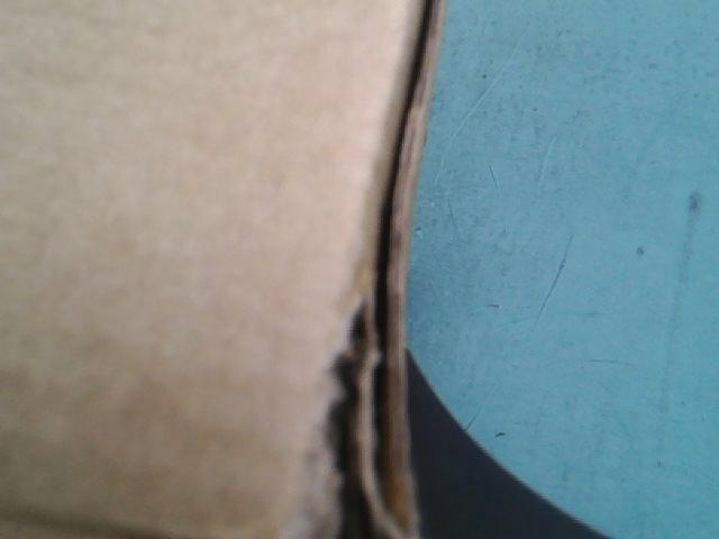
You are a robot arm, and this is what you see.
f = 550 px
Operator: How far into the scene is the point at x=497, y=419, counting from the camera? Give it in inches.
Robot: 9.4 inches.
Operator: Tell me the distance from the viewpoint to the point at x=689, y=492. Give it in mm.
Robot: 230 millimetres.
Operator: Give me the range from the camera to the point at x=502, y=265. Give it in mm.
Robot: 259 millimetres.
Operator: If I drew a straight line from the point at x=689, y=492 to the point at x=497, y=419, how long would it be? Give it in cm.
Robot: 8.2 centimetres.
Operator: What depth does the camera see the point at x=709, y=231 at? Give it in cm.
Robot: 26.2 centimetres.
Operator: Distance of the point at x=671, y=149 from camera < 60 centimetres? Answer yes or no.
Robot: Yes.
